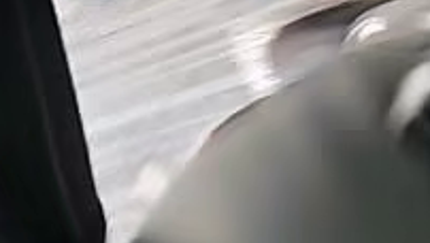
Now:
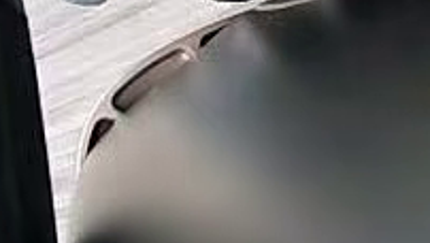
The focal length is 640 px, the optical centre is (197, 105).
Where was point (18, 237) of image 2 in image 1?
on the gripper
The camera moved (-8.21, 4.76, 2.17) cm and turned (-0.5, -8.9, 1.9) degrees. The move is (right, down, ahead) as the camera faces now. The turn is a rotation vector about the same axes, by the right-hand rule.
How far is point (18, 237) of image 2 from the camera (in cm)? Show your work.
Same point in image 1: it moves with the camera, so can't triangulate
Depth: about 5.9 cm
